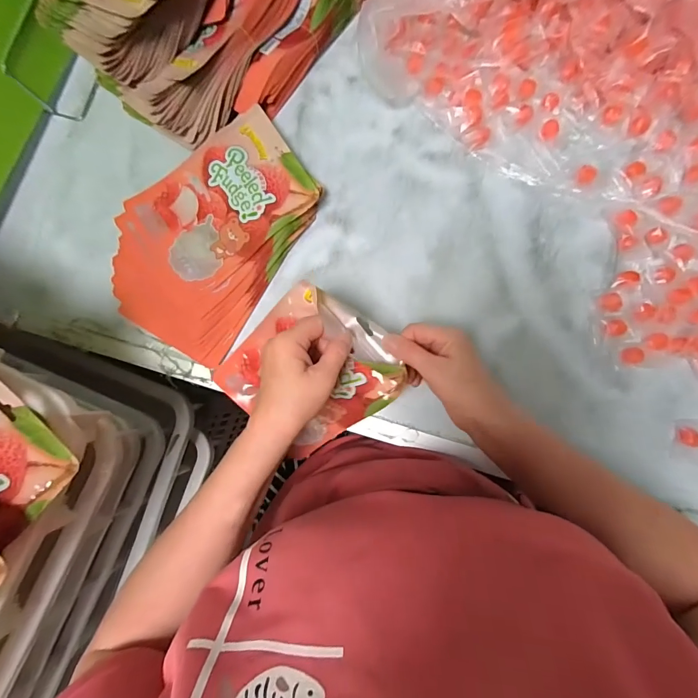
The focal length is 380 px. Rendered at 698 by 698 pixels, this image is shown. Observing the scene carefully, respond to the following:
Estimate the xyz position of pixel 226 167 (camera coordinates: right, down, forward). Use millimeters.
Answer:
(-155, -229, 481)

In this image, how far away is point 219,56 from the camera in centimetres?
46.0

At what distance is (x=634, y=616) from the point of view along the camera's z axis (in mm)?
211

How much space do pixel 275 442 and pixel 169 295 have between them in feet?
0.868

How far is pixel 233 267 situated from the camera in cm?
48.0

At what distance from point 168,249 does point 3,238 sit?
0.258 meters

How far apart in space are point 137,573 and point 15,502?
4.42 inches

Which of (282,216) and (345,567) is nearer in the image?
(345,567)

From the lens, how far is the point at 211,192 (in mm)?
488

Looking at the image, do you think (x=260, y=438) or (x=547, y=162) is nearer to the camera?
(x=260, y=438)

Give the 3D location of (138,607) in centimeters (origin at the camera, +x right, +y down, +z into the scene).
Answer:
(-17.2, 21.0, 31.1)

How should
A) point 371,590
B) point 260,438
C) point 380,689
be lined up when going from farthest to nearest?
point 260,438 > point 371,590 > point 380,689

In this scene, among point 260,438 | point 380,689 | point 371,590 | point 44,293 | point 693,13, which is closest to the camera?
point 380,689

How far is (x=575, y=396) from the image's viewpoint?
1.464 feet

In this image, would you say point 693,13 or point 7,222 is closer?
point 693,13

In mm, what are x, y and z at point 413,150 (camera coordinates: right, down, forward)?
(84, -256, 492)

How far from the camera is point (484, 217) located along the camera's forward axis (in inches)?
18.49

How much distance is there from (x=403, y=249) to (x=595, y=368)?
0.877 feet

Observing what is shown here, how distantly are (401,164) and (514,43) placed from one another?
0.183 meters

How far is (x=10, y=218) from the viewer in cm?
53.2

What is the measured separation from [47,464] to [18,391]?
0.074 m

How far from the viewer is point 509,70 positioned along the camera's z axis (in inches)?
18.38

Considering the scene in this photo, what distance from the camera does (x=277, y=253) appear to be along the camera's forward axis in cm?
48.0
